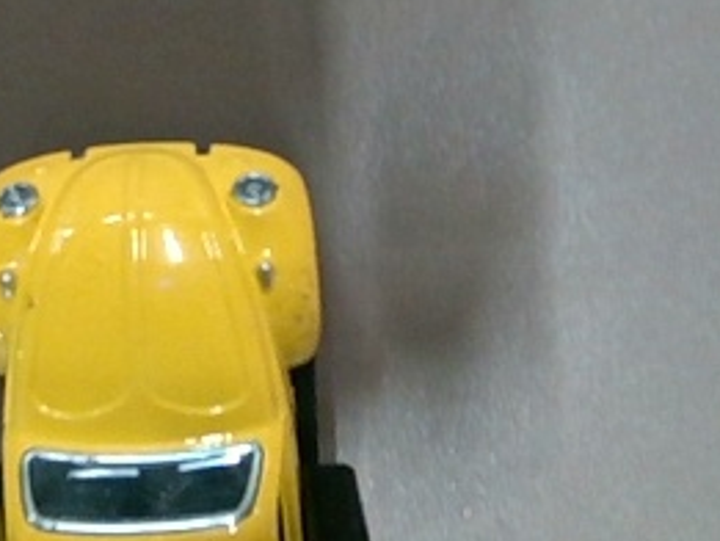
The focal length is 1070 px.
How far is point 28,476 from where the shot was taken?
12.6cm

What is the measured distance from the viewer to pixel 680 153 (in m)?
0.156

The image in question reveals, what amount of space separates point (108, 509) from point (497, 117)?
7.4cm

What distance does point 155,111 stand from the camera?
0.145 metres

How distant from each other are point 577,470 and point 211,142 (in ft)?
0.247

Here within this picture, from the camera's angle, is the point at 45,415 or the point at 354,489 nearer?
the point at 45,415

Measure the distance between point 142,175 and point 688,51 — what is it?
0.078 metres

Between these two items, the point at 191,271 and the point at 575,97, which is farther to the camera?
the point at 575,97

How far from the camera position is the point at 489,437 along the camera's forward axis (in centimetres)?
16.8

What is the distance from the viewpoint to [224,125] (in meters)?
0.146

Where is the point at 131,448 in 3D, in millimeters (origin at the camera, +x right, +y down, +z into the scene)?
(-27, 21, 127)

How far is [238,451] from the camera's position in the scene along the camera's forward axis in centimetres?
12.8

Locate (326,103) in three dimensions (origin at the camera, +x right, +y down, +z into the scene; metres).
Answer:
(-0.005, -0.023, 0.148)

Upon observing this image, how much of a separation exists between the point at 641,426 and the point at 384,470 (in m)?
0.039

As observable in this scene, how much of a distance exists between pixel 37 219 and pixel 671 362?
0.312ft

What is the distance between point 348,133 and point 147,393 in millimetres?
47

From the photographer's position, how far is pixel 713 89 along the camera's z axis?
0.153 meters

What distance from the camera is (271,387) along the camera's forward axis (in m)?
0.132

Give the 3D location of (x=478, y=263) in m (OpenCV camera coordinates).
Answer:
(0.017, -0.001, 0.159)

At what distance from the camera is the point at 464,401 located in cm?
16.6

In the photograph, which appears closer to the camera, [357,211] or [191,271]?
[191,271]
